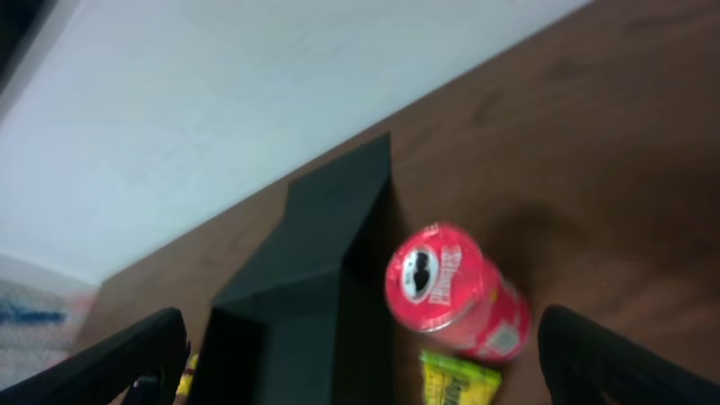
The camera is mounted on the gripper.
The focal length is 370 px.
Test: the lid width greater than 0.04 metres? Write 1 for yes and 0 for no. 1
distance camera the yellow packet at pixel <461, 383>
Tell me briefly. Roughly 0.25 metres from the viewpoint.
